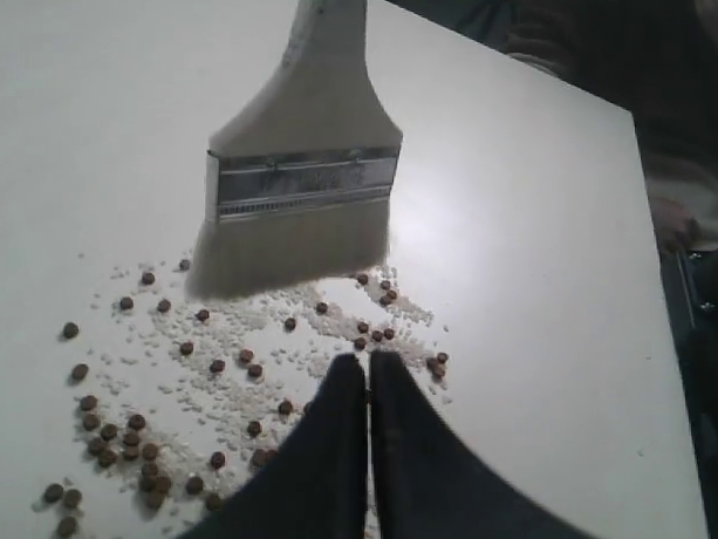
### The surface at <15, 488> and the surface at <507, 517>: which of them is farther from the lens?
surface at <15, 488>

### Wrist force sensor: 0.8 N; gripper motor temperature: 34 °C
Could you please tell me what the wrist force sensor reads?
The wrist force sensor reads 0.8 N.

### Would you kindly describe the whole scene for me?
A wide, flat brush with pale bristles and a metal band is above a white table. Small round brown pieces and many tiny white grains are scattered across the surface. Dark, out-of-focus gripper parts reach in from the bottom, and the area beyond the table at the right is dark.

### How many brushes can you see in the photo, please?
There is one brush in the photo.

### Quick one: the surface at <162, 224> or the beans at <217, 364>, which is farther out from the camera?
surface at <162, 224>

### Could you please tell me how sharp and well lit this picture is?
Dim and slightly blurry

